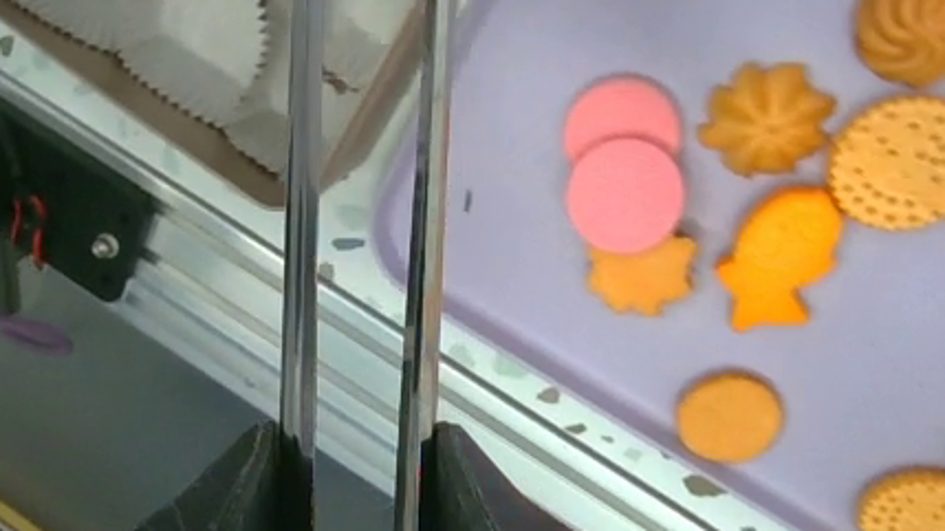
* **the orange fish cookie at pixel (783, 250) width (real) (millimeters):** 35
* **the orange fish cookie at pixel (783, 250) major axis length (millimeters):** 61
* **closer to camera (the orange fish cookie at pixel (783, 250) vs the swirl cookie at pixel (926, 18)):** swirl cookie
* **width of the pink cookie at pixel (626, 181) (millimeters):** 44
